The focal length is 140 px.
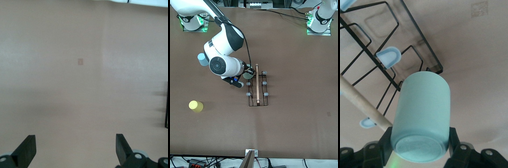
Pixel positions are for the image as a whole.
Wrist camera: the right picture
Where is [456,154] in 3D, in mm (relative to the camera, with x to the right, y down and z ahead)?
(25, 54, 102)

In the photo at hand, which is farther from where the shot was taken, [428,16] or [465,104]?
[465,104]

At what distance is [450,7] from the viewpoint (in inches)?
9.63

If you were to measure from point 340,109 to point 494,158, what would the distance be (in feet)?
1.546

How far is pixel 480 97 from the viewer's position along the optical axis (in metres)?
0.348

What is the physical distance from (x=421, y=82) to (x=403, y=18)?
17.0 cm

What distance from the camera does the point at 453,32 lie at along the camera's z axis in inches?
10.55

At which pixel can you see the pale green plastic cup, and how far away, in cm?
(420, 121), 11.9 cm

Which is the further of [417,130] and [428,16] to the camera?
[428,16]

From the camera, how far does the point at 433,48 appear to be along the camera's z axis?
29.2 cm

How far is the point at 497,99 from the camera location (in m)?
0.346

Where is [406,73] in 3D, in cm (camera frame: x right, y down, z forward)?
(-4.4, -2.6, 33.9)

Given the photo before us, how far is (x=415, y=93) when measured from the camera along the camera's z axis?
148 millimetres

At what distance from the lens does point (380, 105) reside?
414mm

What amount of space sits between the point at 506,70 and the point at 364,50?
32.4cm

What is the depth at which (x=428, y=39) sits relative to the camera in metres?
0.283

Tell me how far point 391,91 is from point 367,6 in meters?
0.204

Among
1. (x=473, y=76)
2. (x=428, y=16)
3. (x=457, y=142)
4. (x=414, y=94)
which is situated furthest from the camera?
(x=473, y=76)
